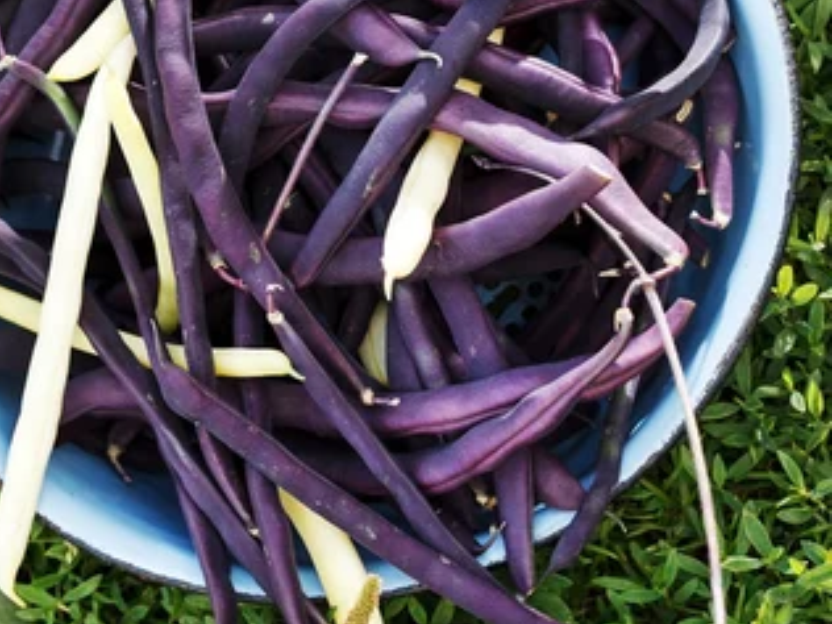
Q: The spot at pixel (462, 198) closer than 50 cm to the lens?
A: No.
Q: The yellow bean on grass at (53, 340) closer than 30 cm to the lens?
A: No.
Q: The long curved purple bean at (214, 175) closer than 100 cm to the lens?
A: Yes.
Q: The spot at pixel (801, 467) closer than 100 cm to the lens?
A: Yes.
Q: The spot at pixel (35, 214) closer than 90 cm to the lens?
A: Yes.
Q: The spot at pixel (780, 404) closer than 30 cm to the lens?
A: No.
